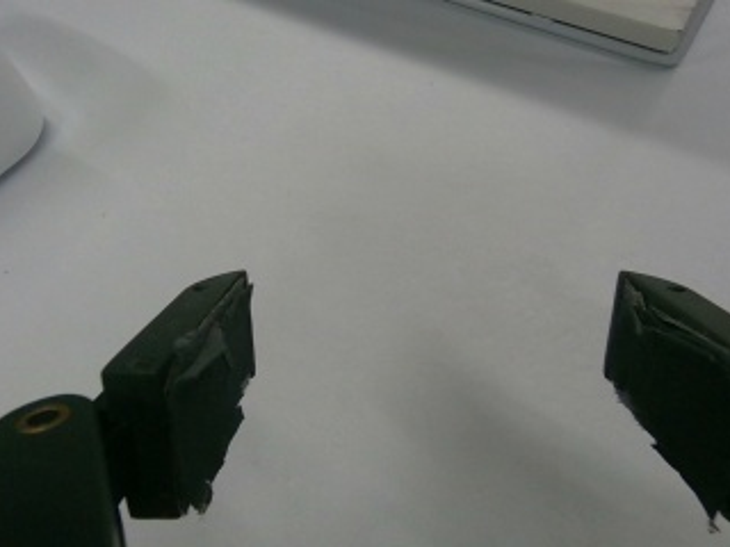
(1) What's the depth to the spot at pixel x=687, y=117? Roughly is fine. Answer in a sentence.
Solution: The z-distance from the camera to the spot at pixel x=687, y=117 is 7in.
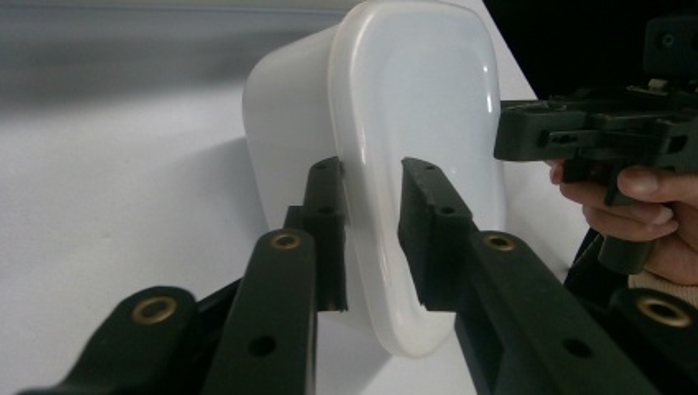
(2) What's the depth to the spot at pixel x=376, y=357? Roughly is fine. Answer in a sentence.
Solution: The z-distance from the camera to the spot at pixel x=376, y=357 is 7in.
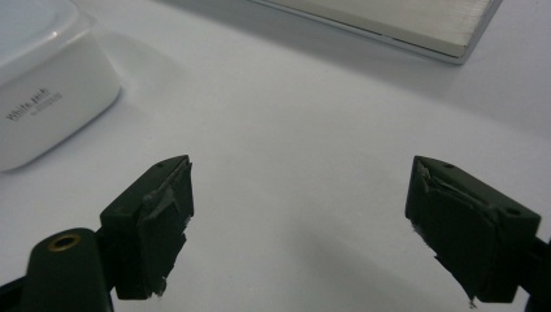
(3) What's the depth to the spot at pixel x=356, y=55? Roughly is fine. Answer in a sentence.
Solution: The z-distance from the camera to the spot at pixel x=356, y=55 is 9in.
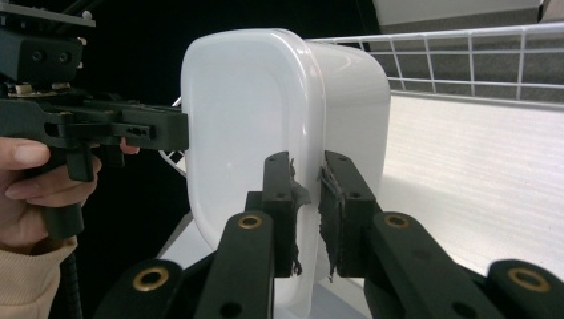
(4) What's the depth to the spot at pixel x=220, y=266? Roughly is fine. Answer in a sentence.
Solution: The z-distance from the camera to the spot at pixel x=220, y=266 is 2in.
